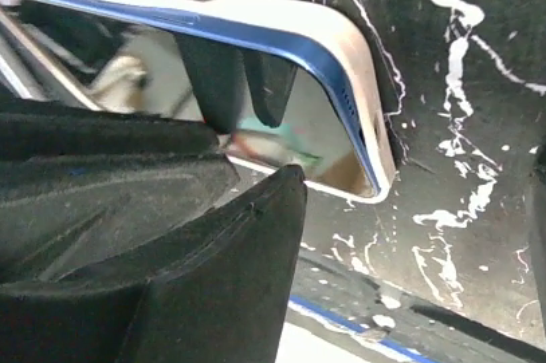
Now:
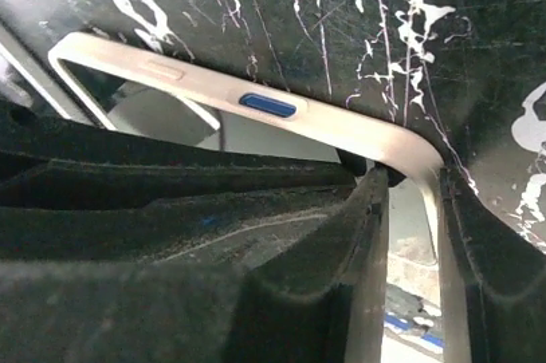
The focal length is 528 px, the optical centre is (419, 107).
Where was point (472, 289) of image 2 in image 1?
on the gripper
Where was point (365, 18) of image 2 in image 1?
out of view
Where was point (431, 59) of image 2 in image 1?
out of view
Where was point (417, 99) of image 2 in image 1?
out of view
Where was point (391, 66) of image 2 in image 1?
out of view
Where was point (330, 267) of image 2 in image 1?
on the gripper
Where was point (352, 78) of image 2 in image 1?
out of view
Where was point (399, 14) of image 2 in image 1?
out of view
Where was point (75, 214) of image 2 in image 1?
out of view
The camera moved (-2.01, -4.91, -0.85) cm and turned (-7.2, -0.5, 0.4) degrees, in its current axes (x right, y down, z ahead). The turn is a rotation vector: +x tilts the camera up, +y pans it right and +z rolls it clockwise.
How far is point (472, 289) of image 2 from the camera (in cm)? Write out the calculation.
Same point in image 1: it moves with the camera, so can't triangulate
Estimated depth ≈ 6.2 cm
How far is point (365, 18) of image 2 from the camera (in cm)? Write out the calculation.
Same point in image 1: out of view, so can't triangulate
Estimated depth ≈ 11.4 cm
